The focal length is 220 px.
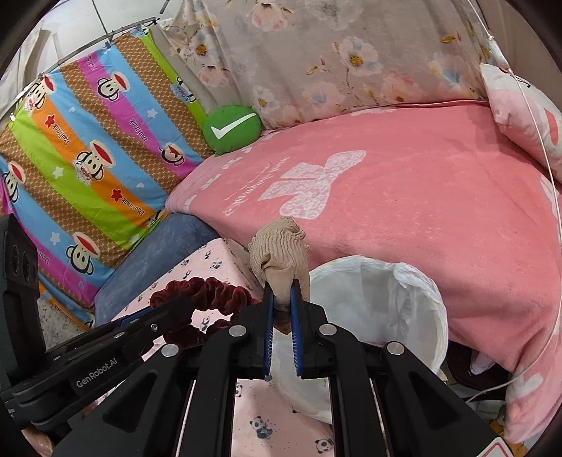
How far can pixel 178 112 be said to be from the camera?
3.279 ft

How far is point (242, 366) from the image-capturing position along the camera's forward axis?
6.5 cm

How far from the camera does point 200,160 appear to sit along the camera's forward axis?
3.891ft

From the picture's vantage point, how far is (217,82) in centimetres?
97.5

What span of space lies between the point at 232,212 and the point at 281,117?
29.07 inches

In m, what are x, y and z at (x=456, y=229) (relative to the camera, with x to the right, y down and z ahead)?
(0.252, -0.011, 0.241)

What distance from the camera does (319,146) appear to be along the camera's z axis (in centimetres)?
65.2

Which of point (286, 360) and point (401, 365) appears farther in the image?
point (286, 360)

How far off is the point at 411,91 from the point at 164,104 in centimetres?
119.9

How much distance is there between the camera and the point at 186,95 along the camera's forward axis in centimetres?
100.6

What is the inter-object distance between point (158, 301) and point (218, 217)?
0.523 meters

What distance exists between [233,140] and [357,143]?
816 mm

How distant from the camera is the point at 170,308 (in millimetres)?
121

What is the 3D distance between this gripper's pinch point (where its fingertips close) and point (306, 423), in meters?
0.201

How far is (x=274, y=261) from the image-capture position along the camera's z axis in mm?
125

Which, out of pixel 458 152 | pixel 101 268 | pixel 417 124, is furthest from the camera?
pixel 101 268

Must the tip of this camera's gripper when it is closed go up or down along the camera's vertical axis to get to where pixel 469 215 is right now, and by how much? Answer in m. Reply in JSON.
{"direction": "up", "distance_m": 0.069}

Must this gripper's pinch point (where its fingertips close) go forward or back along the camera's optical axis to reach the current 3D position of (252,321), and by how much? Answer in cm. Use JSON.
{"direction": "back", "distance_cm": 4.4}

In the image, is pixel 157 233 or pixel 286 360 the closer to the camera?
pixel 286 360

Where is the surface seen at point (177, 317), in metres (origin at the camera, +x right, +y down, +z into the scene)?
(-0.067, 0.052, 0.122)

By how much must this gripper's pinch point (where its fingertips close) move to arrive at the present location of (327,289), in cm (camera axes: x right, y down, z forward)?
(7.7, 5.5, 23.5)

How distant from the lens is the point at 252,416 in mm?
220

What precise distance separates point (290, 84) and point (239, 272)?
86.2 cm

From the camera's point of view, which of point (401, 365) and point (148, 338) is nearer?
point (401, 365)

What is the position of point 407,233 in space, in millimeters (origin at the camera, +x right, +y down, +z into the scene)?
(185, -4, 284)

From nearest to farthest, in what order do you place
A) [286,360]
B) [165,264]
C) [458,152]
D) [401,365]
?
1. [401,365]
2. [286,360]
3. [458,152]
4. [165,264]

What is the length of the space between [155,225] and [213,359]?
4.002 ft
